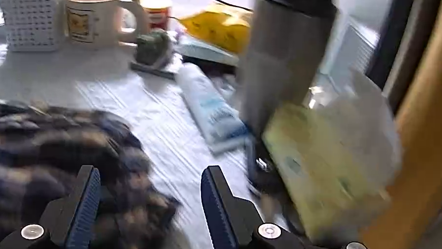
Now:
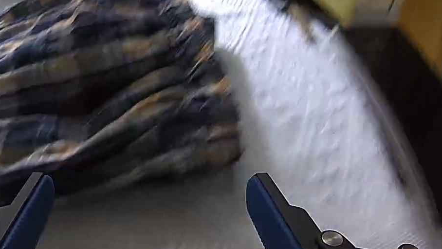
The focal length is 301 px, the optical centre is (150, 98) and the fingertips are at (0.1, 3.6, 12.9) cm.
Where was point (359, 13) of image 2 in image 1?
[324, 232]
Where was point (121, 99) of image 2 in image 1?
out of view
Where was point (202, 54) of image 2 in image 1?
out of view
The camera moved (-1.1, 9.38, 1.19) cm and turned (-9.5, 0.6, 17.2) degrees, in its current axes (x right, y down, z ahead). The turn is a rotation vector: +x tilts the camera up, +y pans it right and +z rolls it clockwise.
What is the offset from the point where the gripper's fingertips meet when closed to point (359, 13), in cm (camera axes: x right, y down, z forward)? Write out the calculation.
In image 1: (324, 232)
Lens distortion: too large to triangulate
Depth by eye ≈ 18.5 cm
Right of the camera ≈ 16.3 cm
Down from the camera ≈ -6.6 cm
From the fingertips = (right, down, depth) - fingertips = (16.3, -6.6, 18.5) - (0.1, 3.6, 12.9) = (16.2, -10.2, 5.6) cm
Between the fingers? no
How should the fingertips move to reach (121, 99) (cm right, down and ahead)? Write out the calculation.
In image 1: out of view, so can't triangulate
Depth by eye ≈ 16.6 cm
Right of the camera = (x - centre x) · depth / focal length = (121 - 150) · 16.6 / 301 = -1.6 cm
Down from the camera = (y - centre y) · depth / focal length = (99 - 98) · 16.6 / 301 = 0.1 cm
From the fingertips = (right, down, depth) - fingertips = (-1.6, 0.1, 16.6) - (0.1, 3.6, 12.9) = (-1.7, -3.5, 3.7) cm
Between the fingers? no
